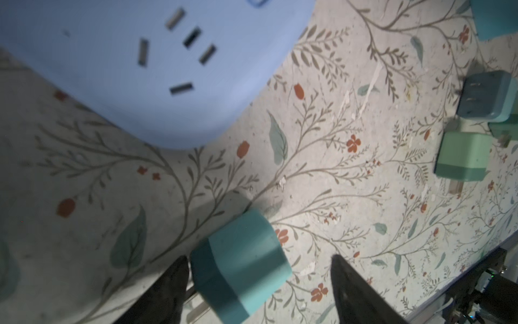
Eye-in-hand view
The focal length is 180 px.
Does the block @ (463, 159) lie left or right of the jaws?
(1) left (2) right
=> 2
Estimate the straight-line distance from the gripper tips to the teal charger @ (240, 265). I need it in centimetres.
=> 1.0 cm
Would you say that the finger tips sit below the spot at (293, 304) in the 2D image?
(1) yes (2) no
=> 2
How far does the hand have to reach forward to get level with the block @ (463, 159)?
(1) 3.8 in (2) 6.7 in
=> 1
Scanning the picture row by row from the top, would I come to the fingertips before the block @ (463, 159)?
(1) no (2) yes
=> 1
